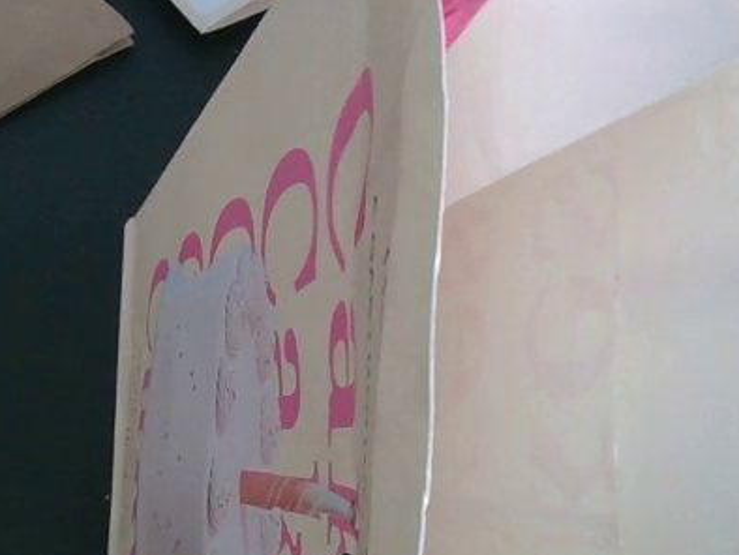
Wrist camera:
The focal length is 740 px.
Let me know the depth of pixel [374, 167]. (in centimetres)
7.7 centimetres
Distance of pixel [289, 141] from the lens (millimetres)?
103 millimetres
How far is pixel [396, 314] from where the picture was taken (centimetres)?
6.0 centimetres
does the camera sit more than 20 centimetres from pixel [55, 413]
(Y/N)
Y
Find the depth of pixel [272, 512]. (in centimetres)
9.7 centimetres
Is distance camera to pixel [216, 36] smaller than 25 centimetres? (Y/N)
N
